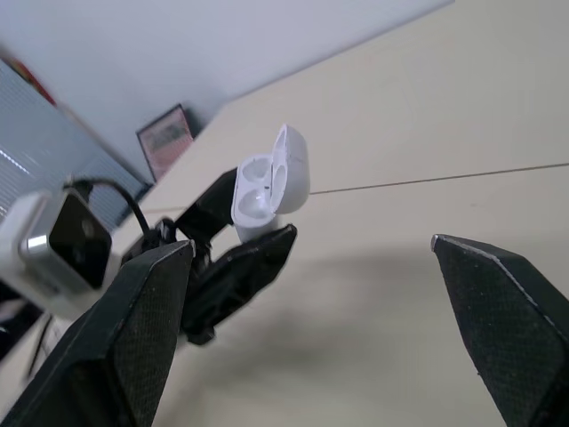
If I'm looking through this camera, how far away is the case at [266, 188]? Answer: 176 millimeters
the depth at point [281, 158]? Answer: 160 millimeters
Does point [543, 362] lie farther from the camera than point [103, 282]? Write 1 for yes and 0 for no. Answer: 0
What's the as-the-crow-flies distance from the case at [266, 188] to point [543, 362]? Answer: 134 millimeters
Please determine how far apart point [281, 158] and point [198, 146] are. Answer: 701 millimeters
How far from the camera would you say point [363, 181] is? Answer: 341 millimeters
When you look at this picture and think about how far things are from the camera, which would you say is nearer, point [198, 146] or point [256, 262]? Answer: point [256, 262]
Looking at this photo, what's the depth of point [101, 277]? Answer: 178 millimeters
